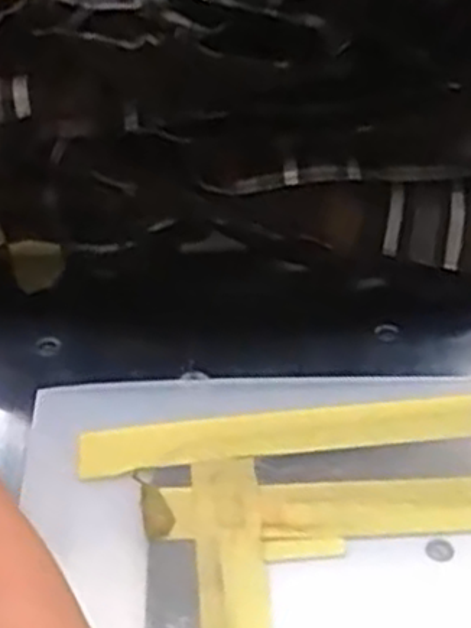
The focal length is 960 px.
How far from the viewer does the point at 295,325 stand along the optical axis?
0.45 m

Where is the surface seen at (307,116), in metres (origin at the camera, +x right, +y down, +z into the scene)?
(0.028, -0.077, 0.403)

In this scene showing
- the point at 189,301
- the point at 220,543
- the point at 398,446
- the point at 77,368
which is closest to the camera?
the point at 220,543

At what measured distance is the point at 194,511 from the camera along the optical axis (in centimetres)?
34.2

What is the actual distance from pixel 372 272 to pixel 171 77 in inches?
5.11

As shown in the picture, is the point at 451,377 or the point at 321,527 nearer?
the point at 321,527

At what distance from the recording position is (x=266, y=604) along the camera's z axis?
31.6 cm

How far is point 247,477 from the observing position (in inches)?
13.94

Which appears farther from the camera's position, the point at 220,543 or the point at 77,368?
the point at 77,368

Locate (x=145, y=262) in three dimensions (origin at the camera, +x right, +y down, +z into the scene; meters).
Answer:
(-0.044, -0.025, 0.481)

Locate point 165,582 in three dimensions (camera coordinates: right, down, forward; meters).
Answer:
(-0.024, 0.092, 0.319)

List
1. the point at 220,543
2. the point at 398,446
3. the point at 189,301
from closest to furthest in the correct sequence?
the point at 220,543
the point at 398,446
the point at 189,301

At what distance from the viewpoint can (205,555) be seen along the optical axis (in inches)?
12.82

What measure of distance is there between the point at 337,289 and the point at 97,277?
0.12 m

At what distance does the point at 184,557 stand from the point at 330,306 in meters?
0.17

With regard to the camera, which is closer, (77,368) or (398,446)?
(398,446)

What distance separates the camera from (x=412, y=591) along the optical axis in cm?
32.3

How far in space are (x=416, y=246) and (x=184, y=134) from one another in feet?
0.37

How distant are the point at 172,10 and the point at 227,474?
0.571 feet

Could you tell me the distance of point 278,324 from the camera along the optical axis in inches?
17.64

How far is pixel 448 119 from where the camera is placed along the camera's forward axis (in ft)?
1.38

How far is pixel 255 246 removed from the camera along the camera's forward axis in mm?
488

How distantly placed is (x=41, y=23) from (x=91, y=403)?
0.483 ft
